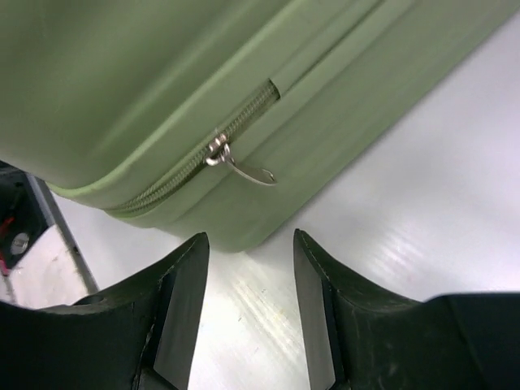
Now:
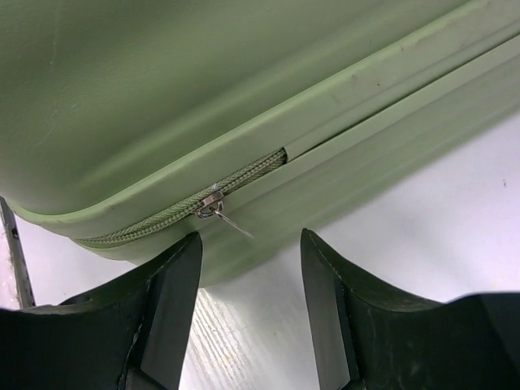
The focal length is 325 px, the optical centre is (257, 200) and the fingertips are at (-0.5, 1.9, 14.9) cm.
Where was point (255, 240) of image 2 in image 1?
[276, 193]
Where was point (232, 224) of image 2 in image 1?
[246, 176]
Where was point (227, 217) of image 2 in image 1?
[239, 169]
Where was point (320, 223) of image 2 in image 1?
[339, 165]
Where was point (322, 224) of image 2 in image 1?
[343, 167]
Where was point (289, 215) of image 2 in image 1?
[303, 160]
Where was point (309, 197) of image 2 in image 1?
[319, 138]
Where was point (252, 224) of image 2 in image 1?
[267, 175]
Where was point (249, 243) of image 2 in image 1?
[270, 199]
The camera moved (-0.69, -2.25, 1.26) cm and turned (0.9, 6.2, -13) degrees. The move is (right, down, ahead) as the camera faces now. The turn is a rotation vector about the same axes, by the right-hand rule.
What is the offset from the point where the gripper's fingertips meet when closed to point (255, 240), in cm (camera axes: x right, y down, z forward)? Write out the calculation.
Match in image 1: (276, 193)
Lens distortion: small
Without the rotation = (276, 193) rotated by (-0.9, -6.2, 13) degrees = (242, 199)
Shift in y = 199 - 240 = -41 px
Pixels from centre = 199 - 200 = -1 px
Depth = (focal length × move down - pixels from centre × move ahead) / shift = (325 × (-2.25) - (-1) × 1.26) / (-41) = (-731.25 - (-1.26)) / (-41) = -729.99 / (-41) = 17.8 cm
Right of the camera = (x - centre x) × depth / focal length = (255 - 257) × 17.8 / 325 = -0.1 cm
Down from the camera = (y - centre y) × depth / focal length = (240 - 200) × 17.8 / 325 = 2.2 cm
Offset = (right, down, depth) - fingertips = (-0.1, 2.2, 17.8) - (-0.5, 1.9, 14.9) = (0.4, 0.3, 2.9) cm
Between the fingers? no
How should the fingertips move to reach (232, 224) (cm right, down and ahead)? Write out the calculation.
Match in image 1: (246, 176)
Lens distortion: small
Without the rotation = (246, 176) rotated by (-0.9, -6.2, 13) degrees = (216, 175)
Shift in y = 175 - 224 = -49 px
Pixels from centre = 175 - 200 = -25 px
Depth = (focal length × move down - pixels from centre × move ahead) / shift = (325 × (-2.25) - (-25) × 1.26) / (-49) = (-731.25 - (-31.5)) / (-49) = -699.75 / (-49) = 14.3 cm
Right of the camera = (x - centre x) × depth / focal length = (232 - 257) × 14.3 / 325 = -1.1 cm
Down from the camera = (y - centre y) × depth / focal length = (224 - 200) × 14.3 / 325 = 1.1 cm
Offset = (right, down, depth) - fingertips = (-1.1, 1.1, 14.3) - (-0.5, 1.9, 14.9) = (-0.6, -0.8, -0.6) cm
Between the fingers? maybe
